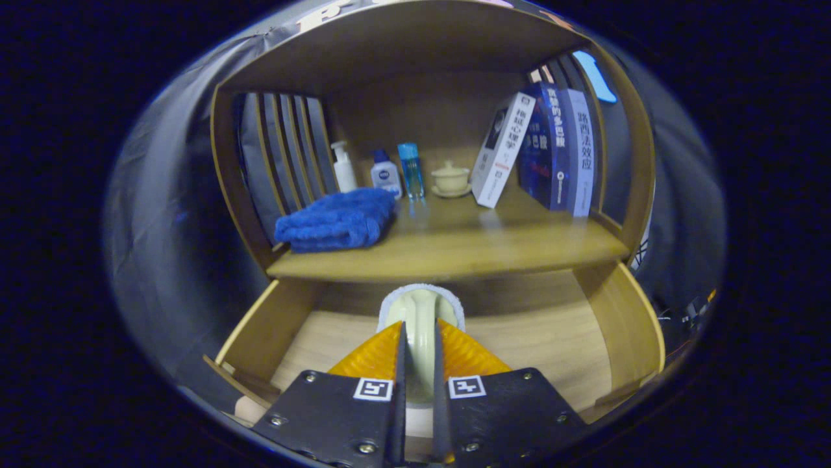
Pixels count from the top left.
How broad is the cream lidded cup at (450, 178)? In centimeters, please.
7.4 cm
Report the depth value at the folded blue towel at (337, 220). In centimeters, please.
27.8 cm, roughly.
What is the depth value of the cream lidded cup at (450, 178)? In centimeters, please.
39.6 cm.
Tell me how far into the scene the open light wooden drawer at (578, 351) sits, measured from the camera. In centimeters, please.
About 19.3 cm.
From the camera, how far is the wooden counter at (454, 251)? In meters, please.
I'd estimate 0.257 m.
